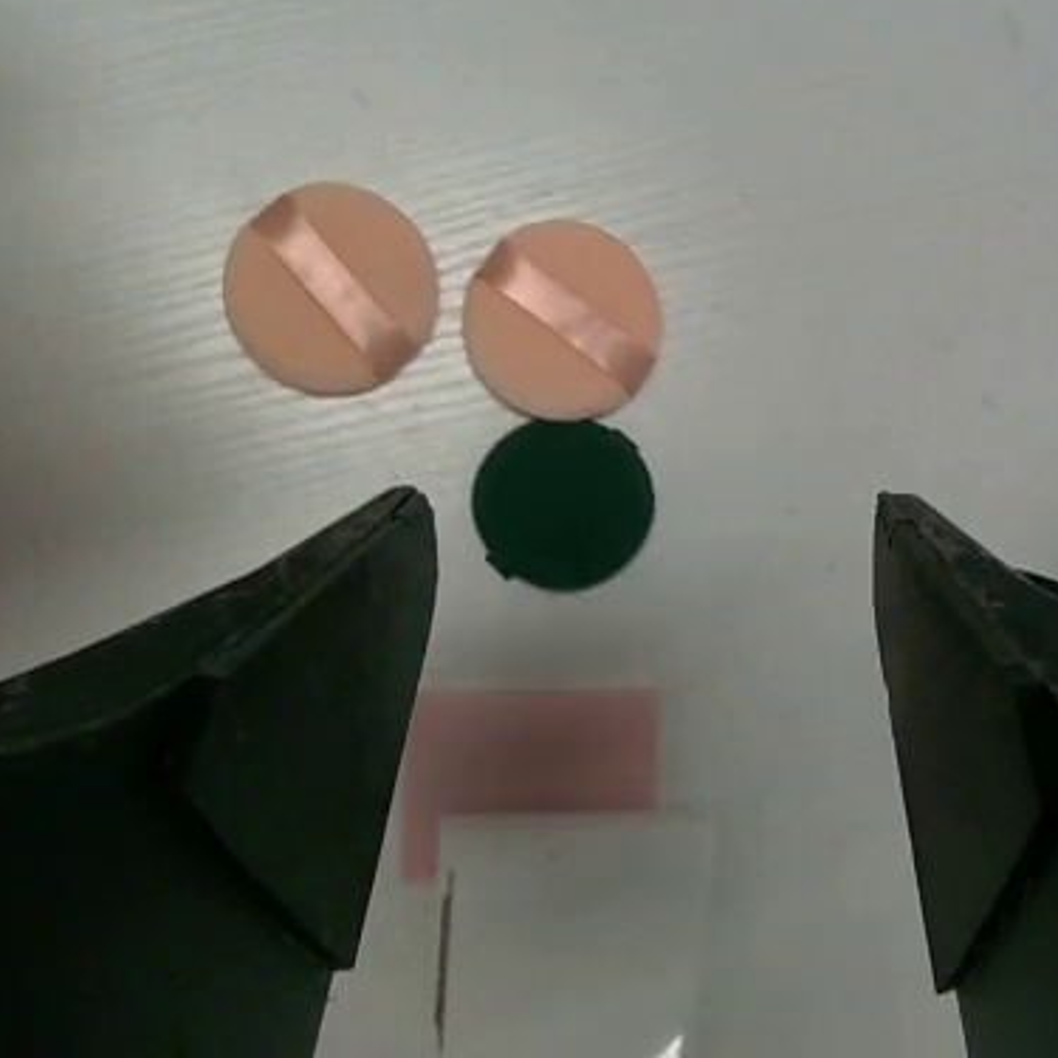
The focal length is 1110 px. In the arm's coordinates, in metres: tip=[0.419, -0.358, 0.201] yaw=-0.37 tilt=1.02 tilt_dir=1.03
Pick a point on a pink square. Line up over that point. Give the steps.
Pink square: at (489, 749)
Where the gripper would land: (512, 518)
Gap right in the image ≈ -0.005 m
Gap up in the image ≈ -0.065 m
Image right, in the arm's axes = (cos(yaw), sin(yaw)) = (cos(-0.37), sin(-0.37)) = (0.932, -0.362)
Image up, in the arm's axes = (-sin(yaw), cos(yaw)) = (0.362, 0.932)
Move = gap right * image right + gap up * image up = -0.005 * (0.932, -0.362) + (-0.065) * (0.362, 0.932) = (-0.028, -0.059) m
New position = tip + move = (0.419, -0.358) + (-0.028, -0.059) = (0.391, -0.417) m
Distance to move = sqrt((-0.028)^2 + (-0.059)^2) = 0.065 m
Lined up before the move (within 0.02 m)? 0.065 >= 0.02, so no
